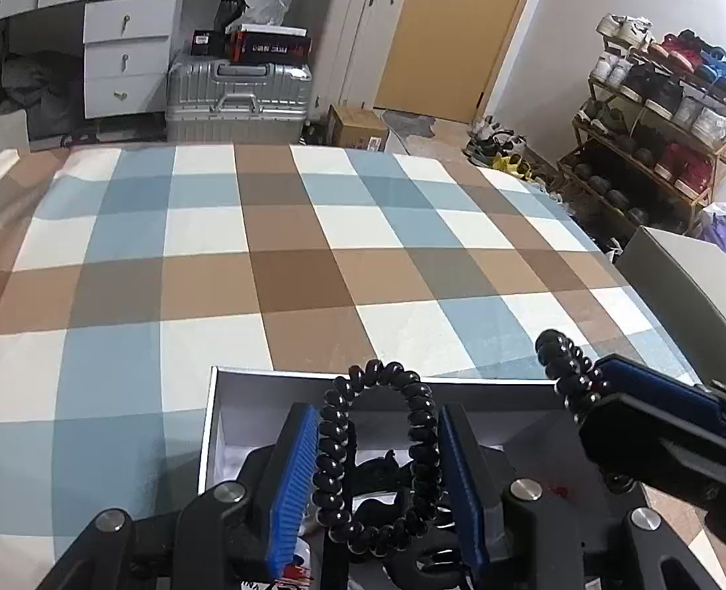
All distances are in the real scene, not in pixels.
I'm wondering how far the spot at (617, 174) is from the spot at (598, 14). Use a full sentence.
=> The vector from the spot at (598, 14) to the spot at (617, 174) has a length of 36.7 inches.
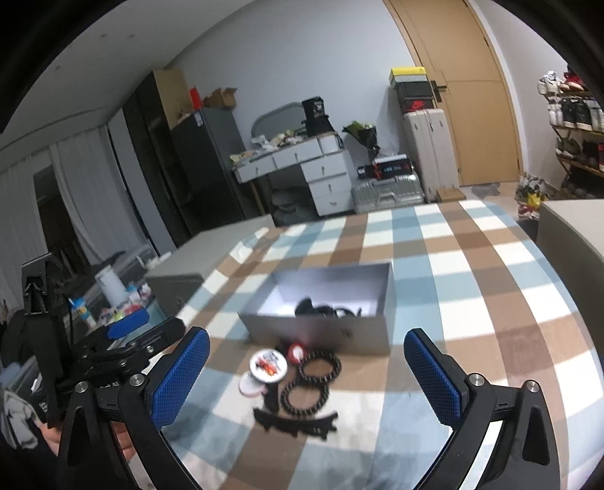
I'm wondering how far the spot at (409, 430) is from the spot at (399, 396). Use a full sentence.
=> The vector from the spot at (399, 396) to the spot at (409, 430) has a length of 1.6 inches.
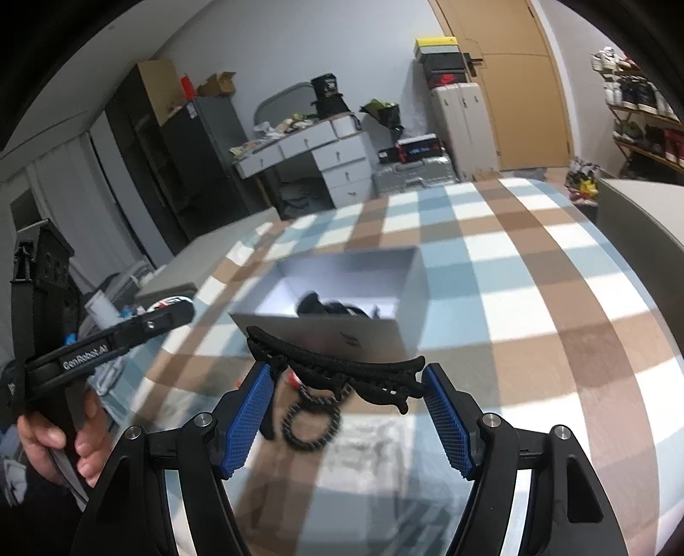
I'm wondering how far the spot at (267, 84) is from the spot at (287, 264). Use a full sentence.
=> The vector from the spot at (287, 264) to the spot at (267, 84) has a length of 88.3 inches.
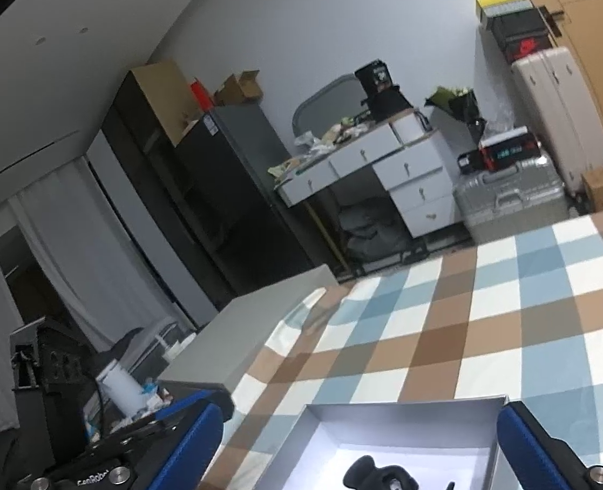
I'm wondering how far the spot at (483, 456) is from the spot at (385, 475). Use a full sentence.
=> The vector from the spot at (385, 475) to the spot at (483, 456) has a length of 3.0 inches.
